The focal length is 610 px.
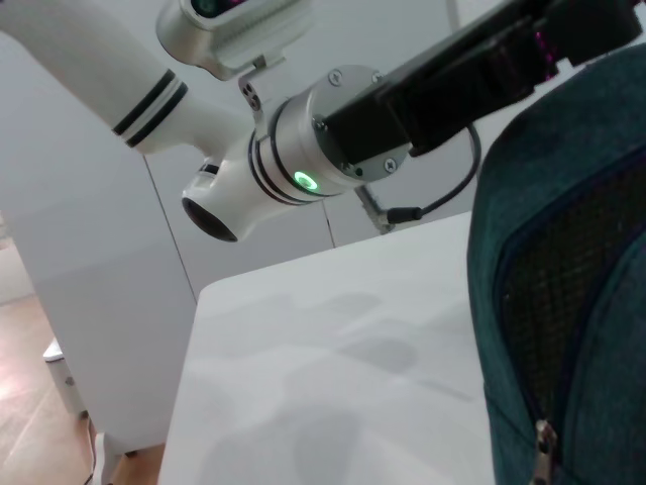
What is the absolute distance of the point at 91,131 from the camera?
4.185 ft

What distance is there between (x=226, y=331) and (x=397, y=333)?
17.5 cm

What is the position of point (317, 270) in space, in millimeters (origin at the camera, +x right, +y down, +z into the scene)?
(-14, 29, 669)

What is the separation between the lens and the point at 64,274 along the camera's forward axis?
140.2 cm

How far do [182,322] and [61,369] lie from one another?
2.256ft

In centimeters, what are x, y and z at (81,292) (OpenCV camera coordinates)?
(-57.3, 11.2, 142.0)

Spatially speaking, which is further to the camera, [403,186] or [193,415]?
[403,186]

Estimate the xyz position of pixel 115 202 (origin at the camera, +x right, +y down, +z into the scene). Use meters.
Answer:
(-0.464, -0.090, 1.331)

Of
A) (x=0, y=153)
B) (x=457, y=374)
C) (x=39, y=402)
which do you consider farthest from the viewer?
(x=39, y=402)

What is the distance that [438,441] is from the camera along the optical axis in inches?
14.74

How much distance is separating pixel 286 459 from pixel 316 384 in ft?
0.259

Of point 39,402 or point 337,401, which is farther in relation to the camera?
point 39,402

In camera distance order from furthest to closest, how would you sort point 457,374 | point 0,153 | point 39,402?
point 39,402 → point 0,153 → point 457,374

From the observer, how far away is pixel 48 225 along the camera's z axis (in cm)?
135.7

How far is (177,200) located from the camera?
52.32 inches

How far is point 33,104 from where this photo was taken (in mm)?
1250

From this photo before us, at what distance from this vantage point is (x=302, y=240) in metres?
1.373

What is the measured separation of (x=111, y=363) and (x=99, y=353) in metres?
0.039

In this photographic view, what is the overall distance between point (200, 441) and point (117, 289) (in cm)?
105.9

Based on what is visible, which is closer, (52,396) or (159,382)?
(159,382)

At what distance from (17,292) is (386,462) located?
3128 millimetres

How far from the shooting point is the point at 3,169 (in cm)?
130.3

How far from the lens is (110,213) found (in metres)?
1.342
